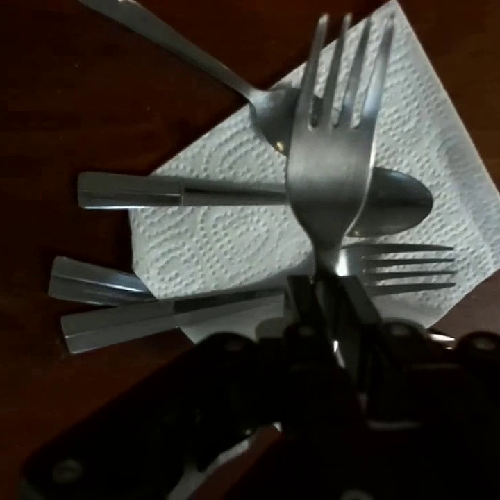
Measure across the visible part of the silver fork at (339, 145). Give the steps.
Actual size ~ 3.1 cm
Opposite edges: (291, 138), (374, 150)
Apparent size = sqrt((374 - 291)**2 + (150 - 138)**2) = 84 px
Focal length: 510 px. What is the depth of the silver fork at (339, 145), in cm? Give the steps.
Distance = focal length * actual size / apparent size = 510 * 3.1 / 84 = 18.8 cm
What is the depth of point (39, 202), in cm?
22.1
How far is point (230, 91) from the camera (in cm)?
22.6
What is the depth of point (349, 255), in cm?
24.6
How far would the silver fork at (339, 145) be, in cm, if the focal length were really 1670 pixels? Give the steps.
Distance = focal length * actual size / apparent size = 1670 * 3.1 / 84 = 61.6 cm
